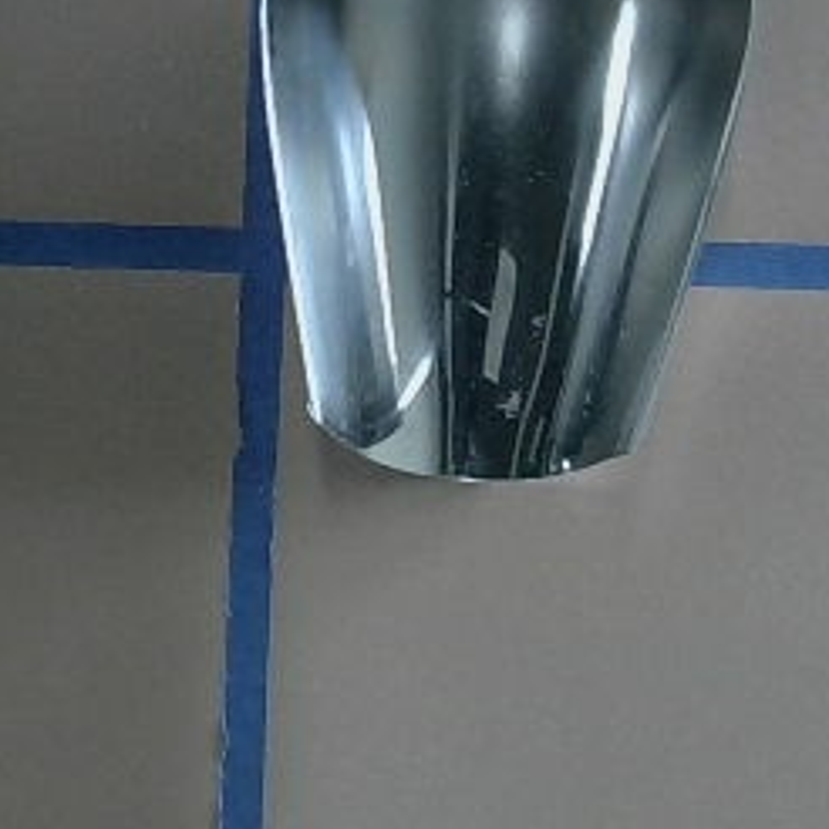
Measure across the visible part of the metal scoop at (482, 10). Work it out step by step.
True size ~ 9.6 cm
Edges: (257, 10), (749, 10)
Size in the image = 749 - 257 = 492 px
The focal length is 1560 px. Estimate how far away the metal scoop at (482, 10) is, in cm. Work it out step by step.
Depth = focal length * true size / size in the image = 1560 * 9.6 / 492 = 30.4 cm
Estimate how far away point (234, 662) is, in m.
0.351
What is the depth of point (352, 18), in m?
0.314
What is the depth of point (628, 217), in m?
0.315
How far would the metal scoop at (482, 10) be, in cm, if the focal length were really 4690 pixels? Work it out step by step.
Depth = focal length * true size / size in the image = 4690 * 9.6 / 492 = 91.5 cm
